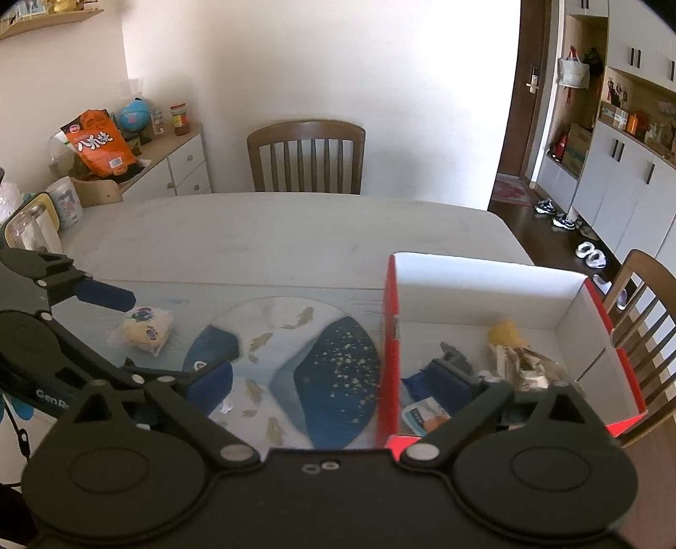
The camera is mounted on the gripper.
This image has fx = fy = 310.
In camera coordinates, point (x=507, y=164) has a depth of 2.647 metres.
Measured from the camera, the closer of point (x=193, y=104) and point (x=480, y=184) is point (x=193, y=104).
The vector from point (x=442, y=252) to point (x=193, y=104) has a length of 1.202 metres.
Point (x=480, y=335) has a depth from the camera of 0.395 metres.
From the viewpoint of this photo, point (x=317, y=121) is 1.089 metres away.
